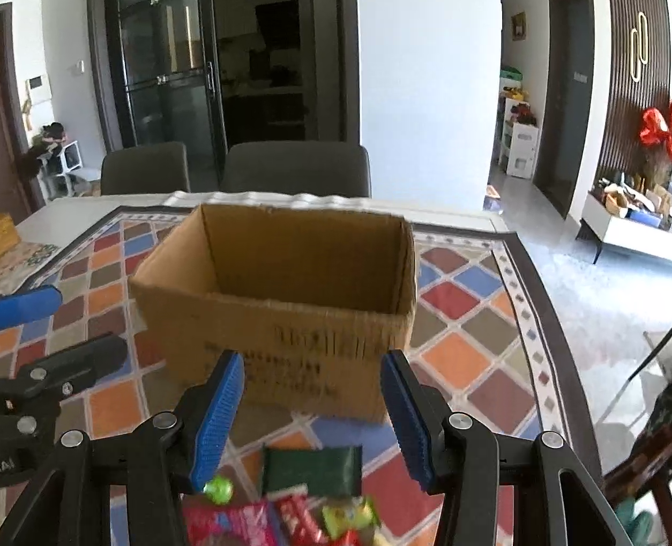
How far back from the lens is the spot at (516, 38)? 110 inches
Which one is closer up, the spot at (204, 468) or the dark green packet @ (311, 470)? the spot at (204, 468)
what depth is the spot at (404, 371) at 4 inches
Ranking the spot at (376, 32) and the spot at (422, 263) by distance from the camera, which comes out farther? the spot at (376, 32)
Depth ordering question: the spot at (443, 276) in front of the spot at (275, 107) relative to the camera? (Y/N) Y
